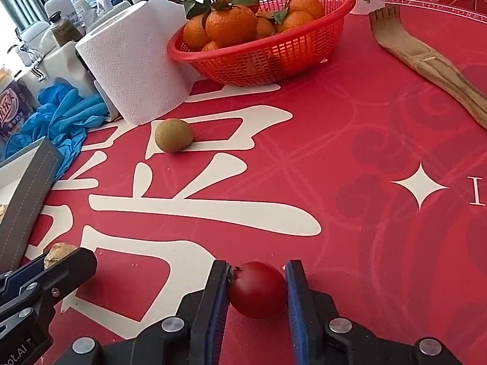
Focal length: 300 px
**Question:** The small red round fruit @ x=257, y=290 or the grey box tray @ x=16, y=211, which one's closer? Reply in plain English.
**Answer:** Of the small red round fruit @ x=257, y=290 and the grey box tray @ x=16, y=211, the one nearer the lens is the small red round fruit.

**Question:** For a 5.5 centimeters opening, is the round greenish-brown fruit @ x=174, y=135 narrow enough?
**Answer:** Yep

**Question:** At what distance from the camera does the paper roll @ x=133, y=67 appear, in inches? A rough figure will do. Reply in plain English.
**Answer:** Along the camera's viewing axis, the paper roll @ x=133, y=67 is 9 inches out.

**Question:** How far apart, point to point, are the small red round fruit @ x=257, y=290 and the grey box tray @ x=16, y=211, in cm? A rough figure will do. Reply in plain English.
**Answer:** The estimated distance from the grey box tray @ x=16, y=211 to the small red round fruit @ x=257, y=290 is 24 centimeters.

